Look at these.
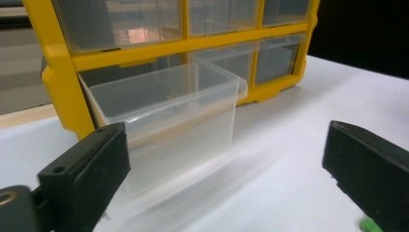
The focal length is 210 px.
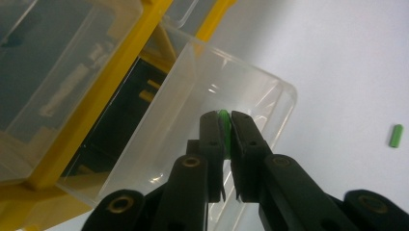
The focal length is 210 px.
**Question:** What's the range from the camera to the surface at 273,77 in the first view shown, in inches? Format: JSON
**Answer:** {"estimate_in": 14.9}

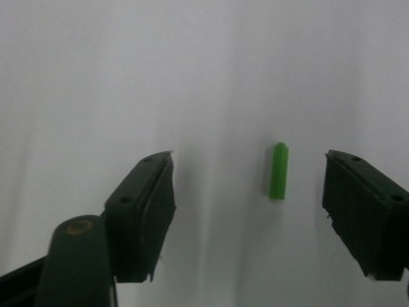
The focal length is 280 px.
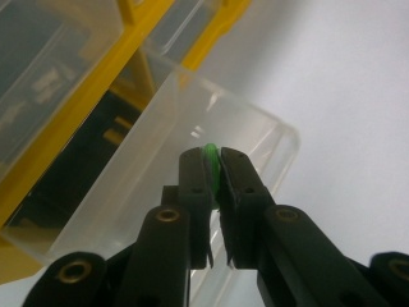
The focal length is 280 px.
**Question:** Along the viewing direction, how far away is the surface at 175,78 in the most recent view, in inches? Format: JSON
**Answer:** {"estimate_in": 6.3}

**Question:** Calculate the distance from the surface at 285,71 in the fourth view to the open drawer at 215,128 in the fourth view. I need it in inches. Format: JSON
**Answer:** {"estimate_in": 3.6}

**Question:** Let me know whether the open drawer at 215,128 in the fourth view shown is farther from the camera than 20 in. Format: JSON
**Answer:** {"estimate": false}

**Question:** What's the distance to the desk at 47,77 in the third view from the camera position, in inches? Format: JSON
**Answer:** {"estimate_in": 5.0}

